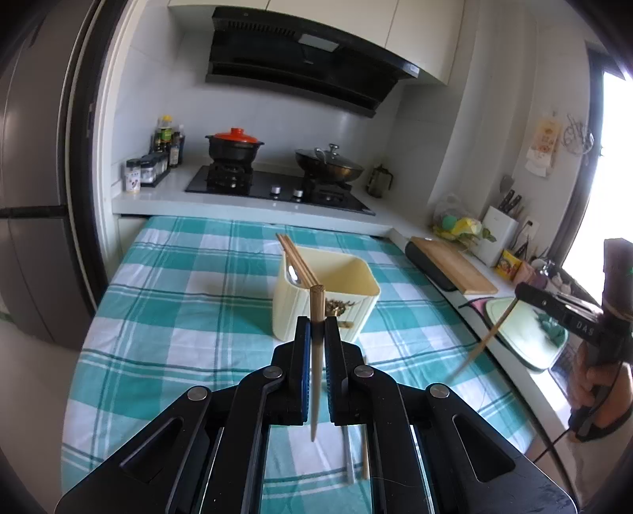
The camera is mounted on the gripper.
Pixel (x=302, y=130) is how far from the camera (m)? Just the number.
1.16

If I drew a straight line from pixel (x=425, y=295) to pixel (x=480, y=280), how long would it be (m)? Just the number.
0.23

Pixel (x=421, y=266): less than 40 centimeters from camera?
No.

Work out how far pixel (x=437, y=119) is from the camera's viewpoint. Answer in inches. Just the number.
36

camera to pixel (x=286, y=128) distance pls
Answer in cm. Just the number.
114

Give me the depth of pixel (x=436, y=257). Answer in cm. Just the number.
73

